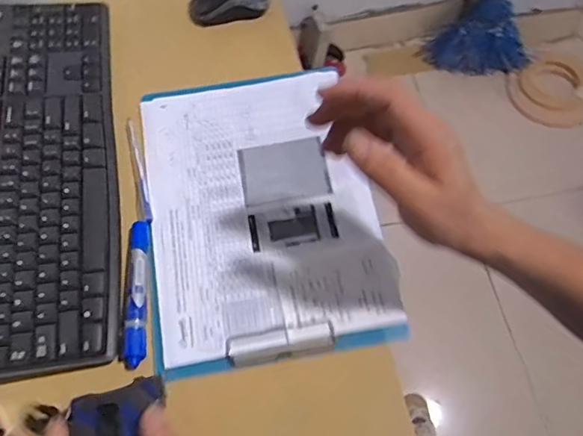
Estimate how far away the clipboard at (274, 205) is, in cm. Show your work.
Edge pixels: (231, 83), (280, 360)
Physical size across the line of sight ≈ 28.4 cm
Size in the image = sqrt((280 - 231)^2 + (360 - 83)^2) = 281 px
Focal length ≈ 520 px
Depth = focal length * physical size / size in the image = 520 * 28.4 / 281 = 52.6 cm
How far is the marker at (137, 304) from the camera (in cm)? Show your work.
Edge pixels: (138, 220), (132, 370)
Physical size across the line of sight ≈ 13.7 cm
Size in the image = sqrt((138 - 132)^2 + (370 - 220)^2) = 150 px
Depth = focal length * physical size / size in the image = 520 * 13.7 / 150 = 47.5 cm
